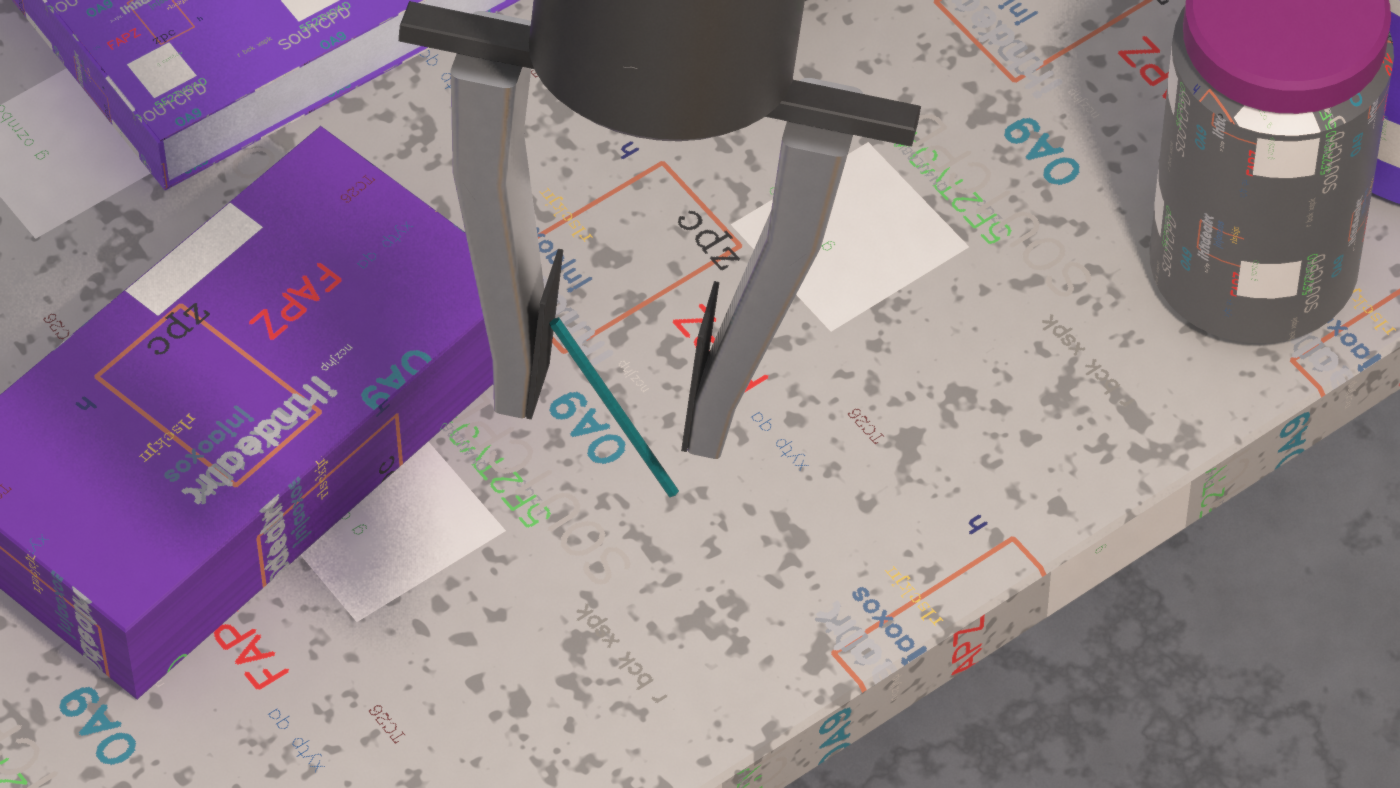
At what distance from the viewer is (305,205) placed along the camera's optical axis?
1646mm

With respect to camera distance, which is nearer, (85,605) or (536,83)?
(85,605)

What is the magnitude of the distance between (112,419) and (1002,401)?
277 millimetres

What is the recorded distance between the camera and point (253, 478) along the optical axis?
158.7 centimetres

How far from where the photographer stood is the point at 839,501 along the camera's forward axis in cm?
162.8

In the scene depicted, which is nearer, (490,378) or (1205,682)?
(490,378)

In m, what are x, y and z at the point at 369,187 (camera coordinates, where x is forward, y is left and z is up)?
(1.650, 0.103, 0.064)

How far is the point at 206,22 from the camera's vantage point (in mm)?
1705

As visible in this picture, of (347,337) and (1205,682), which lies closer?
(347,337)

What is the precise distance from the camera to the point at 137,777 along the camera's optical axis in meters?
1.573

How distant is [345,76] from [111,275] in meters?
0.104

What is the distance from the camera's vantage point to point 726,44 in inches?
50.14

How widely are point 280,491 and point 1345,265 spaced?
338mm

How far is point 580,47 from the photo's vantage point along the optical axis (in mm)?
1281

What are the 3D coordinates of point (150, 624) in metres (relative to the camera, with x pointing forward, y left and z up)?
(1.566, 0.163, -0.068)

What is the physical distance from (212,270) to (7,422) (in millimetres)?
82

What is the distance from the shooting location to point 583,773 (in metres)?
1.573
